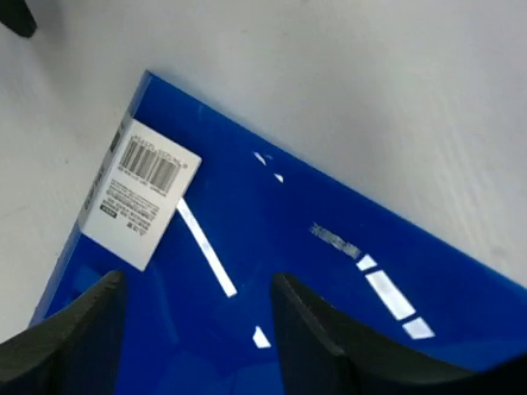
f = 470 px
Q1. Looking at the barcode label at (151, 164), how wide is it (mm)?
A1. Close to 17 millimetres.

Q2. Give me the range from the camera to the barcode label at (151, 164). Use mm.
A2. Around 249 millimetres.

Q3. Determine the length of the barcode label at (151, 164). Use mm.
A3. Probably 31 millimetres.

